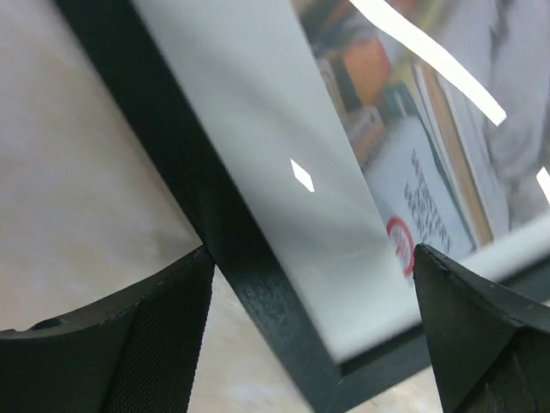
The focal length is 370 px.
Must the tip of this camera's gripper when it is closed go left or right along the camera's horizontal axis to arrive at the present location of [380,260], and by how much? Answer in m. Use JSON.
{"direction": "right", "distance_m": 0.032}

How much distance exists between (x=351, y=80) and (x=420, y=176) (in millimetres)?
52

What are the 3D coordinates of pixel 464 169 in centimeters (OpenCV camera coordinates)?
(8.5, -1.6, 15.7)

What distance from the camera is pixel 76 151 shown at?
14.3cm

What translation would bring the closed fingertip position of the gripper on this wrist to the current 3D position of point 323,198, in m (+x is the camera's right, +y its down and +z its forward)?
(0.004, -0.023, 0.008)

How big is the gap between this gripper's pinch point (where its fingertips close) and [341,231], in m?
0.020

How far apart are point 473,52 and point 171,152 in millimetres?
125

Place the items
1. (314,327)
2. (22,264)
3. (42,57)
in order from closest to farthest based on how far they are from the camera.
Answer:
1. (42,57)
2. (22,264)
3. (314,327)

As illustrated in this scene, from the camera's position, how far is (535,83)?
147mm

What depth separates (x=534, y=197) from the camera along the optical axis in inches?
6.52

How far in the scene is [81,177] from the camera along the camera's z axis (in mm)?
146

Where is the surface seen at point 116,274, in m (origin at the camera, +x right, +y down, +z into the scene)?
(-0.064, 0.028, 0.159)

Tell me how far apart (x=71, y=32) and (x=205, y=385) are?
0.155 metres

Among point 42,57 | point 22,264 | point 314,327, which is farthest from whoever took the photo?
point 314,327

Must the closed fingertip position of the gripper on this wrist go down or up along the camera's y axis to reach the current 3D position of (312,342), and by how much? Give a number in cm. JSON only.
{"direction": "down", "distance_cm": 4.6}

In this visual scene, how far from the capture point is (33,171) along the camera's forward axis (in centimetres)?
14.3

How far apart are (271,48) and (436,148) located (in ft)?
0.261

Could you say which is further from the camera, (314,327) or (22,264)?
(314,327)

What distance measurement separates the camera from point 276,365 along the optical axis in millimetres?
181

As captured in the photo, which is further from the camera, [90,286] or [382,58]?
[90,286]

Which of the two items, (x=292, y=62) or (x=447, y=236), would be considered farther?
(x=447, y=236)

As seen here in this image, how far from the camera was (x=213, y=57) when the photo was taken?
135mm

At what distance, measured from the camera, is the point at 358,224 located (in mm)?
161

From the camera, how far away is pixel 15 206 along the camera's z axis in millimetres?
147

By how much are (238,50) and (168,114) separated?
0.035 metres

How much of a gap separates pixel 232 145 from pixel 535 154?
13.7 centimetres

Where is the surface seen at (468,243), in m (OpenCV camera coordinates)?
(0.094, 0.018, 0.170)
